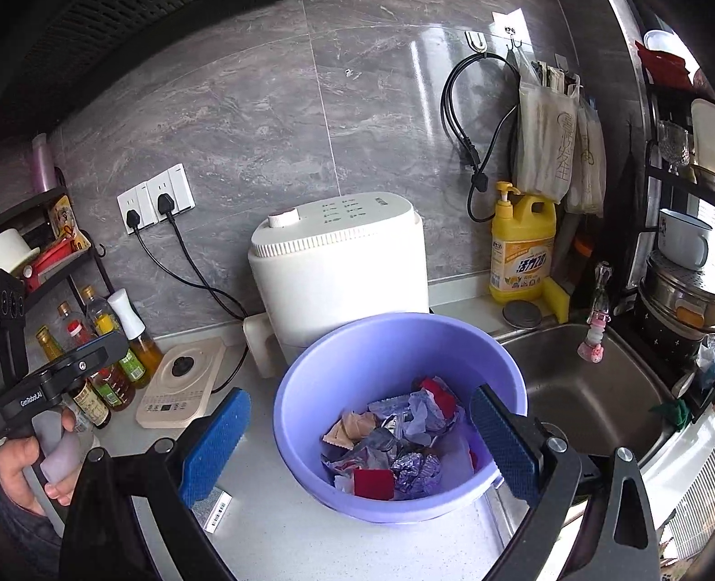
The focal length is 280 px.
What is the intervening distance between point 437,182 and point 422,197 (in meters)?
0.040

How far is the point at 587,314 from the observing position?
0.431m

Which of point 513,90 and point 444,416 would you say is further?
point 513,90

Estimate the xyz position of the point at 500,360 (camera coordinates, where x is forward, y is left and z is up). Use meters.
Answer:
(0.203, -0.118, -0.056)

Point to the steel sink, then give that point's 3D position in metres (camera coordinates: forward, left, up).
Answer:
(586, 391), at (0.416, -0.490, -0.206)

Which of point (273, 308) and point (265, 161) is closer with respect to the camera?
point (273, 308)

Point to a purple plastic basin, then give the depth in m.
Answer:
(396,354), 0.289 m

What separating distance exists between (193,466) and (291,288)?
0.218 meters

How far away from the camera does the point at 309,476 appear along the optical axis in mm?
143

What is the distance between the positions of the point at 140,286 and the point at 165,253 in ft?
0.384

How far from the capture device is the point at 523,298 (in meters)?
0.499

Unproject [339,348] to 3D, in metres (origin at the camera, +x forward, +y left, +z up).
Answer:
(0.270, 0.018, -0.056)

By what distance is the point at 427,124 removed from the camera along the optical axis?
412 mm

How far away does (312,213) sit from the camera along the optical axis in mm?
340

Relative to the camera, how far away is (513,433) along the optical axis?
6.9 centimetres

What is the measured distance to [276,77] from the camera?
13.68 inches

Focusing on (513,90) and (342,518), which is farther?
(513,90)

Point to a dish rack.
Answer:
(653, 175)

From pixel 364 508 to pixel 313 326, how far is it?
19.4cm

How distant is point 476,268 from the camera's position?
1.811 ft
